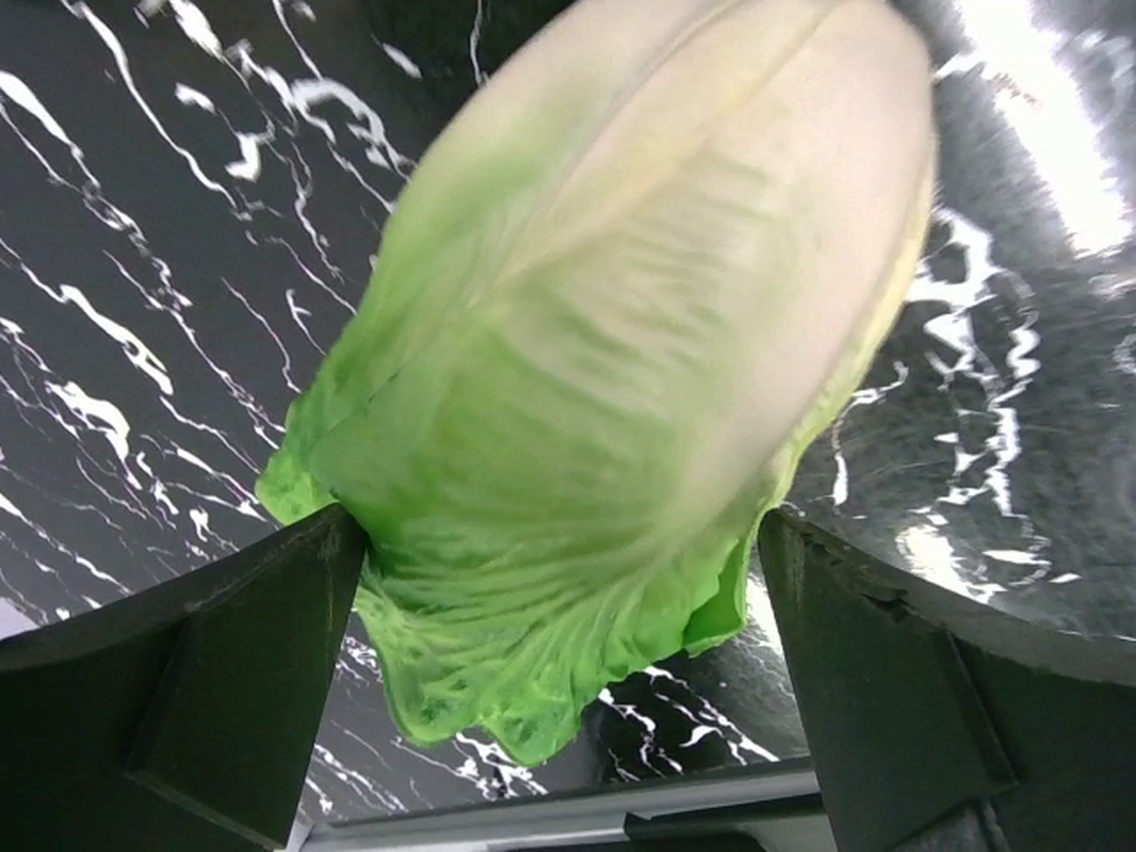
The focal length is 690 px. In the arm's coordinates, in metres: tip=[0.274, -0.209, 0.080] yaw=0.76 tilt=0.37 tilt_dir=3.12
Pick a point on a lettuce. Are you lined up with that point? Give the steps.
Lettuce: at (648, 256)
Where the gripper would land: (561, 522)
Offset right in the picture ≈ 0.014 m
Offset up in the picture ≈ 0.060 m
Picture right, in the arm's axes = (cos(yaw), sin(yaw)) = (cos(0.76), sin(0.76)) = (0.725, 0.689)
Picture up, in the arm's axes = (-sin(yaw), cos(yaw)) = (-0.689, 0.725)
Move = offset right × picture right + offset up × picture up = 0.014 × (0.725, 0.689) + 0.060 × (-0.689, 0.725) = (-0.031, 0.053) m
Goal = tip + move = (0.274, -0.209) + (-0.031, 0.053) = (0.243, -0.156) m
Length of the move = √((-0.031)² + 0.053²) = 0.061 m
Lined up (within 0.02 m)? 0.061 ≥ 0.02, so no
